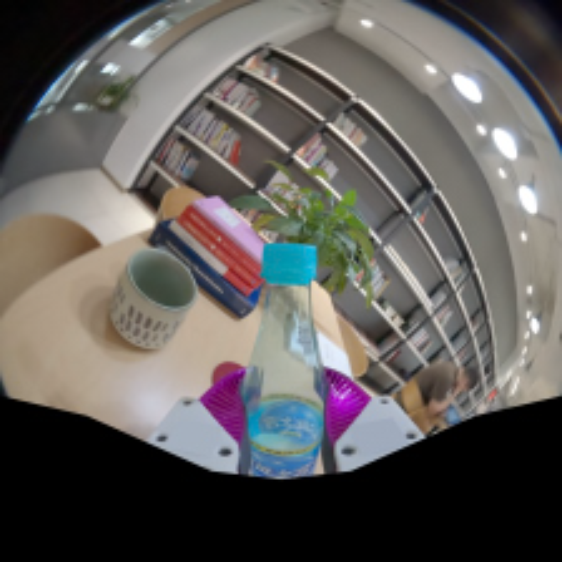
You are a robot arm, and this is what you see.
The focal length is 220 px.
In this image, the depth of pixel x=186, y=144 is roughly 178.6 centimeters.
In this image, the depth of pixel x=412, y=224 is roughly 181.5 centimeters.
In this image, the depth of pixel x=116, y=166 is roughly 150.6 centimeters.
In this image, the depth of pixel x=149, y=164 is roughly 165.5 centimeters.
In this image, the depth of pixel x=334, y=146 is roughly 175.1 centimeters.
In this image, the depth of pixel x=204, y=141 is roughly 163.5 centimeters.
